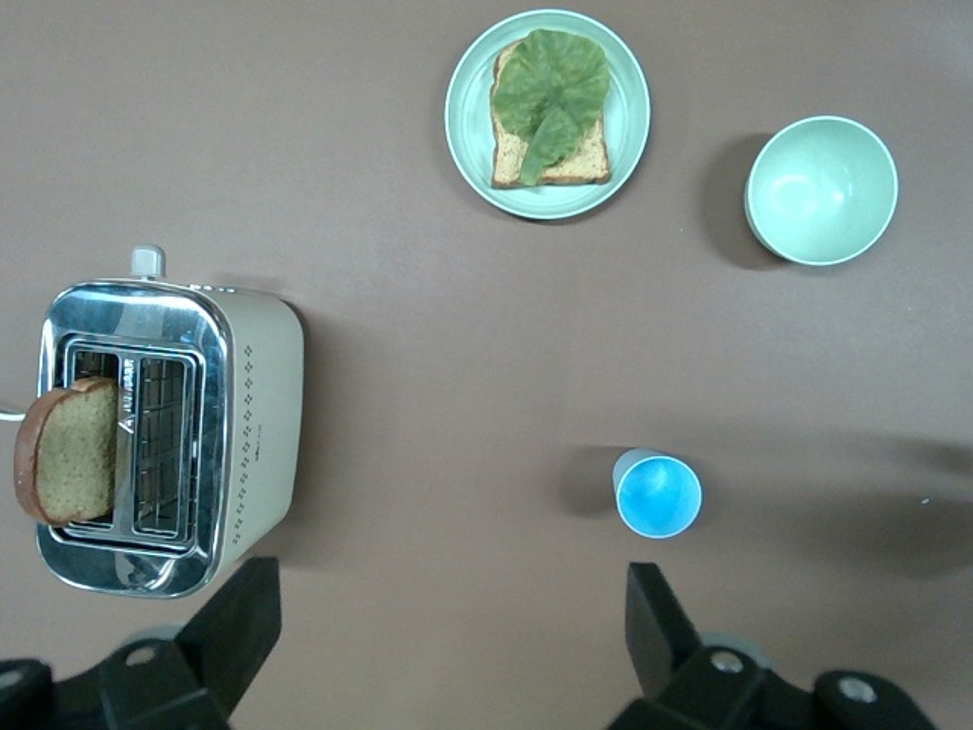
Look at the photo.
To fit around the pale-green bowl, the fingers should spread 5.2 in.
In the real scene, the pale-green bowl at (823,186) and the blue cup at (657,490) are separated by 13.5 in, point to point.
